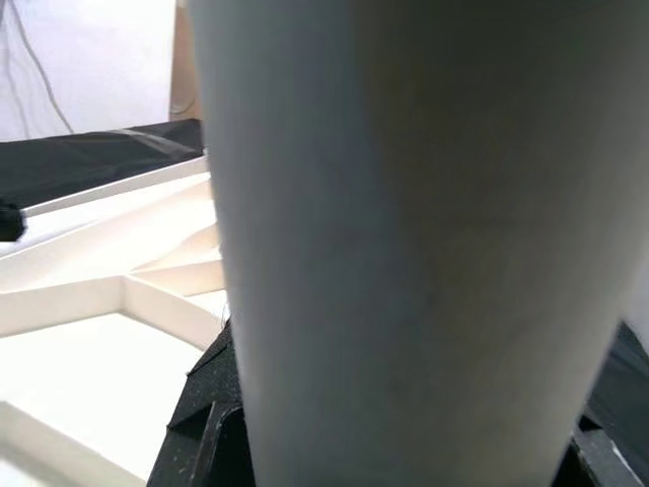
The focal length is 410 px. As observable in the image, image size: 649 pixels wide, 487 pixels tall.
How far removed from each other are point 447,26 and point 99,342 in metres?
0.323

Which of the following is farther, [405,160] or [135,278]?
[135,278]

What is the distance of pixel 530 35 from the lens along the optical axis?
1.29 inches

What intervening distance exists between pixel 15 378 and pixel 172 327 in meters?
0.097

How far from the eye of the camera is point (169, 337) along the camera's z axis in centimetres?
30.9

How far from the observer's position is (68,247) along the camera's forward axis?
0.354 meters

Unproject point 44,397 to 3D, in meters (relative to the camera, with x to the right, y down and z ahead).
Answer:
(-0.170, 0.097, 0.247)

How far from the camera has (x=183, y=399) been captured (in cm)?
6.8

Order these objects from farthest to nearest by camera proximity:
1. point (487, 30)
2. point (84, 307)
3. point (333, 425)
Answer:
point (84, 307) → point (333, 425) → point (487, 30)

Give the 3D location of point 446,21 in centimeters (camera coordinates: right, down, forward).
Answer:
(1.0, -1.7, 3.3)

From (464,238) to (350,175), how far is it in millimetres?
13

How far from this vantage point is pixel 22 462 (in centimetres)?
20.6

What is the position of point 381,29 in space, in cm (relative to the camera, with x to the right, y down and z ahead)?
(0.5, -1.7, 3.4)

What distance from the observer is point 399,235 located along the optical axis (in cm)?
4.1

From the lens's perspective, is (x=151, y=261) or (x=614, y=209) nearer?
(x=614, y=209)

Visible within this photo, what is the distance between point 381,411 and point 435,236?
25 millimetres

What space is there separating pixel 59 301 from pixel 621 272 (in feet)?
1.110

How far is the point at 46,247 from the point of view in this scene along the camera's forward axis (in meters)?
0.338

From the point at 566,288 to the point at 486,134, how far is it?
20 mm

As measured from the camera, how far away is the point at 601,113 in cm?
3.5

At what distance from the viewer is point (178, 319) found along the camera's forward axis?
311mm

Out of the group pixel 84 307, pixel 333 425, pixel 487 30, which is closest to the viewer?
pixel 487 30
